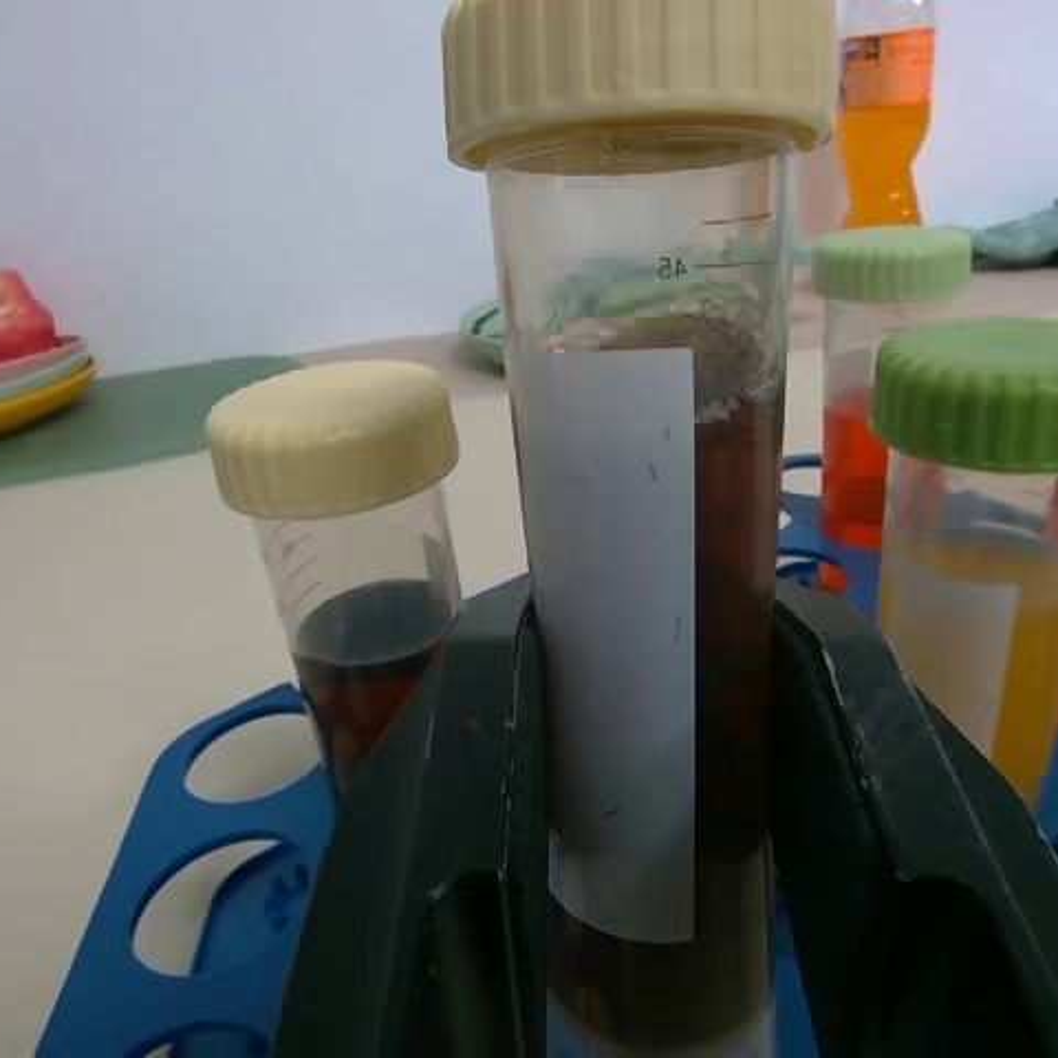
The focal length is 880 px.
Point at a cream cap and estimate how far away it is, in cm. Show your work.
Position in the image: (340, 439)
Edge pixels: (214, 463), (450, 416)
Size in pixels = √((450 - 214)² + (463 - 416)²) = 241 px
Real size ≈ 3.2 cm
Depth = focal length · real size / size in pixels = 880 · 3.2 / 241 = 11.7 cm
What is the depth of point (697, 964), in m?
0.09
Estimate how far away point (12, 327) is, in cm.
53.5
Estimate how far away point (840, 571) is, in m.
0.21
